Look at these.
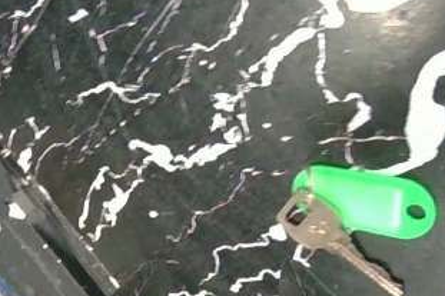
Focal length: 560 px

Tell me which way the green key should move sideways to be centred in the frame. Left
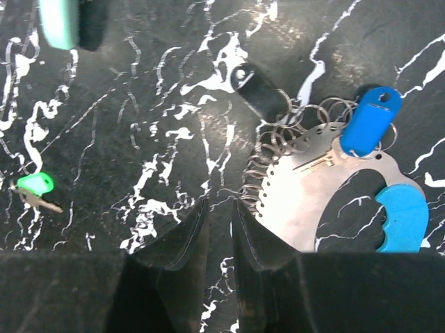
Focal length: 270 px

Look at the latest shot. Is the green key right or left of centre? Left
